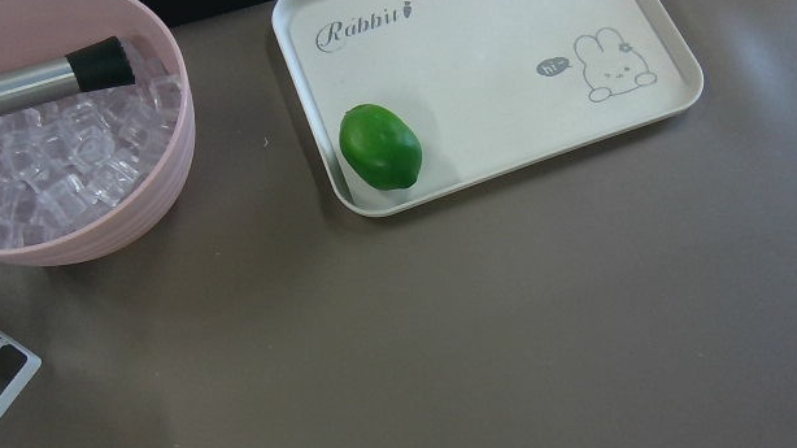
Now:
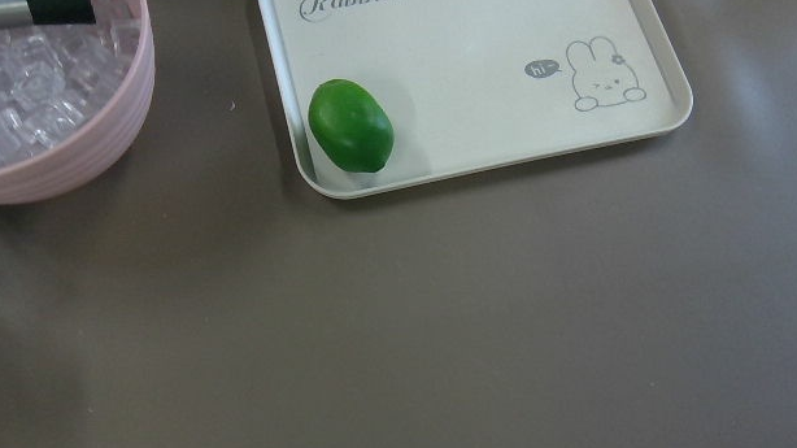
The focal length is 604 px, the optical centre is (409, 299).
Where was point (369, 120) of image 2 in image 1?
[397, 139]
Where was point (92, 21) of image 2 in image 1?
[132, 81]
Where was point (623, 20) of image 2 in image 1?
[624, 8]
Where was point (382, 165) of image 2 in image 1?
[414, 180]
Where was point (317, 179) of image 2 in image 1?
[354, 202]
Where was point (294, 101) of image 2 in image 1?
[322, 131]
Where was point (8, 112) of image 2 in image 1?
[70, 177]
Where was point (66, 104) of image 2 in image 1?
[122, 163]
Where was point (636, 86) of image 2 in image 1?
[646, 70]
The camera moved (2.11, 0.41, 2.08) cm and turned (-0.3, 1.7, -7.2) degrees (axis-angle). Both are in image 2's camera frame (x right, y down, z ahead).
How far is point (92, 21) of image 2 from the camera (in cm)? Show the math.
Same point in image 1: (132, 81)
Lens distortion: small
Without the rotation = (132, 81) rotated by (0.3, -1.7, 7.2) degrees = (140, 40)
Disparity in x = 140 − 92 = 48 px
Pixels from centre = 140 − 409 = -269 px
Depth = (focal length × move right − pixels from centre × move ahead) / disparity = (604 × 2.11 − (-269) × 2.08) / 48 = (1274.44 − (-559.52)) / 48 = 1833.96 / 48 = 38.2 cm
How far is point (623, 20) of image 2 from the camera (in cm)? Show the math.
Same point in image 1: (624, 8)
Lens distortion: small
Without the rotation = (624, 8) rotated by (0.3, -1.7, 7.2) degrees = (639, 35)
Disparity in x = 639 − 623 = 16 px
Pixels from centre = 639 − 409 = 230 px
Depth = (focal length × move right − pixels from centre × move ahead) / disparity = (604 × 2.11 − 230 × 2.08) / 16 = (1274.44 − 478.4) / 16 = 796.04 / 16 = 49.8 cm
